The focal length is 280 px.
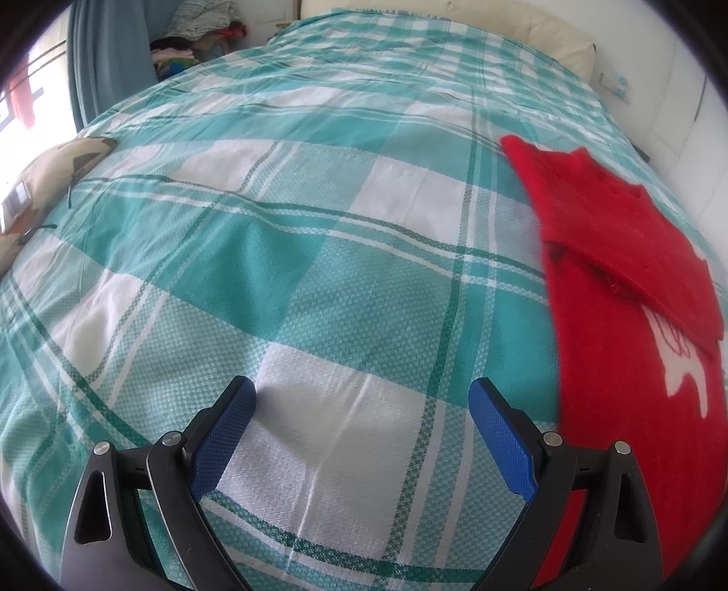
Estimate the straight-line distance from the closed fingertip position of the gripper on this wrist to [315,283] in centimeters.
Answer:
5.0

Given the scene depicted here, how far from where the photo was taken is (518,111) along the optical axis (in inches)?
13.90

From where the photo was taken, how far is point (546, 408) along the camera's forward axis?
0.109 metres

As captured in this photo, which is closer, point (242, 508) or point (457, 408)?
point (242, 508)

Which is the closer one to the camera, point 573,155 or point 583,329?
point 583,329

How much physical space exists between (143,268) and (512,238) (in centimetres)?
24.8

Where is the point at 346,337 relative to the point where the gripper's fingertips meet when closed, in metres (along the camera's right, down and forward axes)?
(-0.006, -0.019, -0.007)

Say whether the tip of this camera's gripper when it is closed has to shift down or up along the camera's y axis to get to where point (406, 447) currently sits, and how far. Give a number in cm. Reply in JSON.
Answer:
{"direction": "down", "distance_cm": 2.2}

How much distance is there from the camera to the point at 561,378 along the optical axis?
11.4 centimetres

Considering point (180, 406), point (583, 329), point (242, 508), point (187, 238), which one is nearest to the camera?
point (242, 508)

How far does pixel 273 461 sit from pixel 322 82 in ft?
1.527

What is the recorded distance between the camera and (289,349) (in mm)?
118

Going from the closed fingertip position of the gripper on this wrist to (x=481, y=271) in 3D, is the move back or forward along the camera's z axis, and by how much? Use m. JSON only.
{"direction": "forward", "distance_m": 0.023}

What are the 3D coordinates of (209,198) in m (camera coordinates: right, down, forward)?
(-0.112, -0.077, 0.177)

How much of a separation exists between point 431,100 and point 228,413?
1.312ft

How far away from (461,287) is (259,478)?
135 millimetres

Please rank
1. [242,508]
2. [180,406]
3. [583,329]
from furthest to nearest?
[583,329], [180,406], [242,508]

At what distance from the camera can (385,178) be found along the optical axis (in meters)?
0.194

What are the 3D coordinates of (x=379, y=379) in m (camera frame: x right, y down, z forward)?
(0.008, 0.032, 0.115)

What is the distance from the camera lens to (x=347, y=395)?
0.109 m

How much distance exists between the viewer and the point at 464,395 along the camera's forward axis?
0.374ft

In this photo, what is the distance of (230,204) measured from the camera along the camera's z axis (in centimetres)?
17.3

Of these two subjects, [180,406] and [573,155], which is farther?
[573,155]

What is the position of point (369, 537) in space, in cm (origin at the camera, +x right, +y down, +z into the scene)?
(0.3, 8.6, 7.6)

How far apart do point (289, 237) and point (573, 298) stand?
0.178 m

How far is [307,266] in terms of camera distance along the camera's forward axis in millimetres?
145

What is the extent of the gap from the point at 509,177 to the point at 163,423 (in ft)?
0.991
